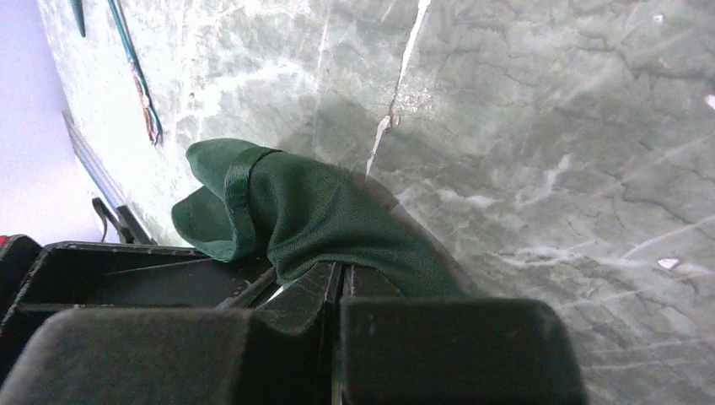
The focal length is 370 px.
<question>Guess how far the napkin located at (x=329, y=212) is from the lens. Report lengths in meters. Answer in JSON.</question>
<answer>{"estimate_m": 0.122}</answer>
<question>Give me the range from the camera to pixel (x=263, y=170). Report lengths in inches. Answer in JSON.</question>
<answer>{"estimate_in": 4.9}</answer>
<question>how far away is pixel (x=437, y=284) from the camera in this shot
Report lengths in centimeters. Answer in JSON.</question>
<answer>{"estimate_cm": 11.6}</answer>
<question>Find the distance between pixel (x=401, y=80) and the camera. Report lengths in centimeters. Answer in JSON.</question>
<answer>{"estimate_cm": 11.3}</answer>
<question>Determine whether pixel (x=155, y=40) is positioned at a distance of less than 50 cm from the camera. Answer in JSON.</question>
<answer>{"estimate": true}</answer>
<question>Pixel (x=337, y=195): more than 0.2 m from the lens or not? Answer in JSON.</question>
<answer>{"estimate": false}</answer>
